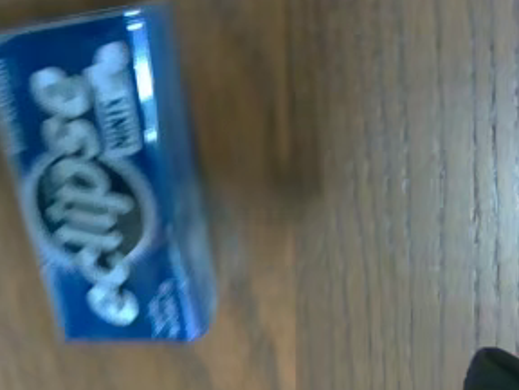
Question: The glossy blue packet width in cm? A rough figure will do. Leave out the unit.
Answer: 4

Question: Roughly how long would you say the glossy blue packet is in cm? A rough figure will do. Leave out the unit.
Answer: 7

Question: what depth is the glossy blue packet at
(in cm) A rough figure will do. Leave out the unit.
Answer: 12

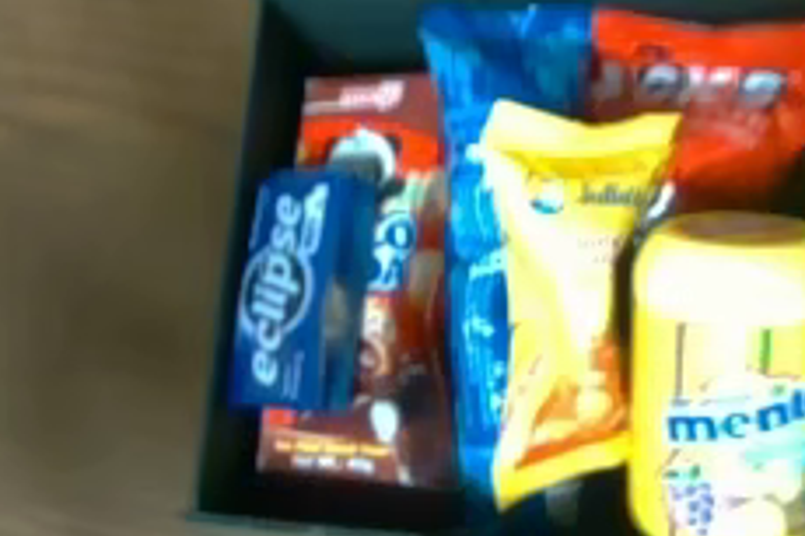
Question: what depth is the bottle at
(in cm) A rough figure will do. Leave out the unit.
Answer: 32

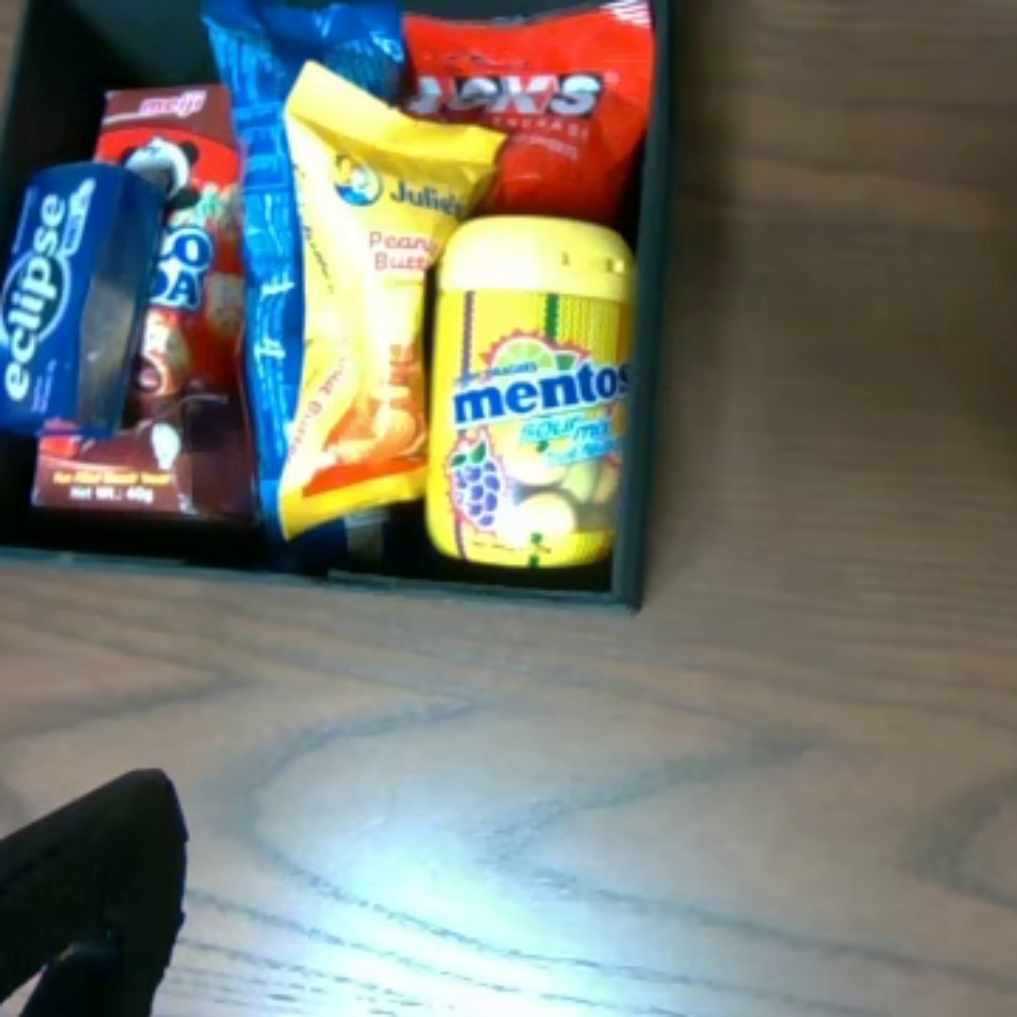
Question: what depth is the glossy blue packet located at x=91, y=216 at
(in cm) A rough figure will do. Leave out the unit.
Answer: 26

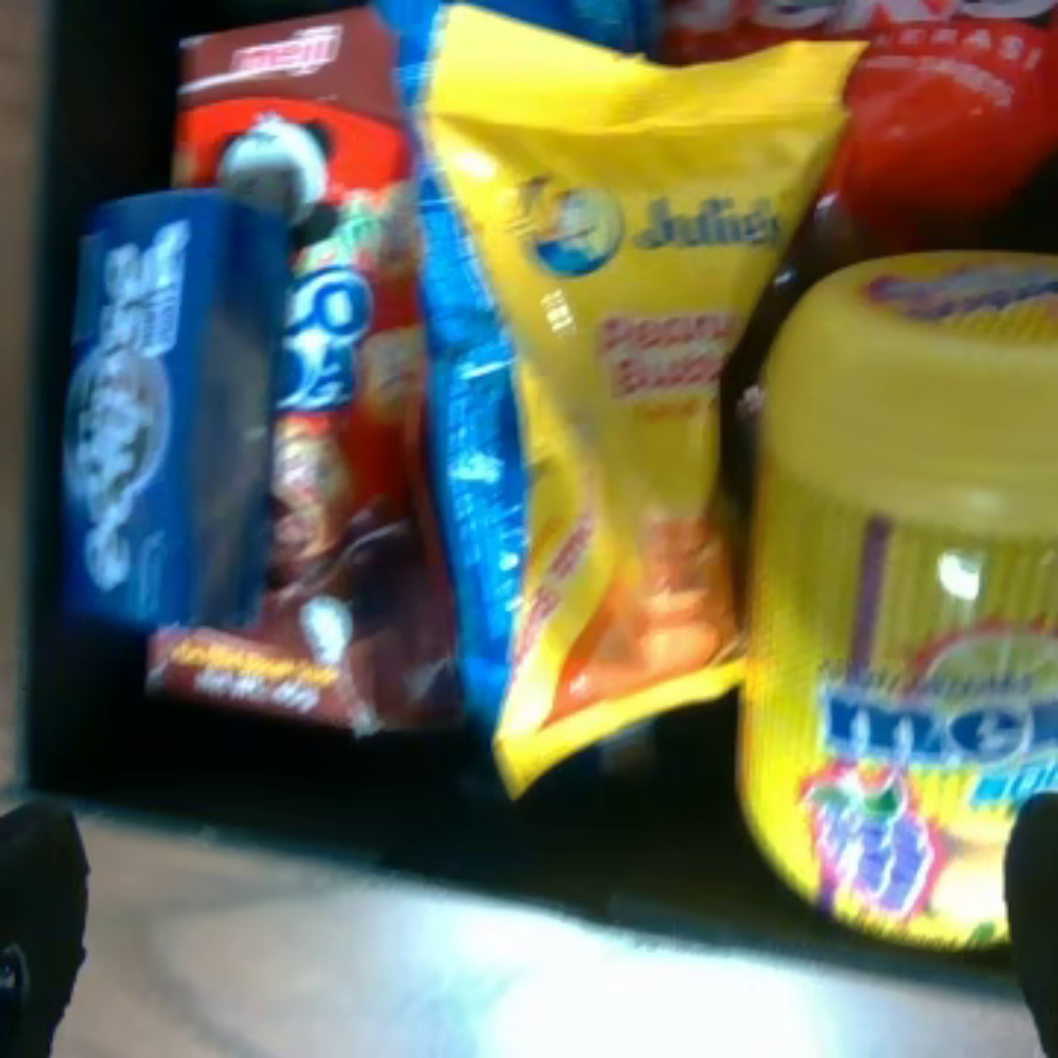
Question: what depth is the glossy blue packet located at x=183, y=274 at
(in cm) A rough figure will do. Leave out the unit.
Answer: 16

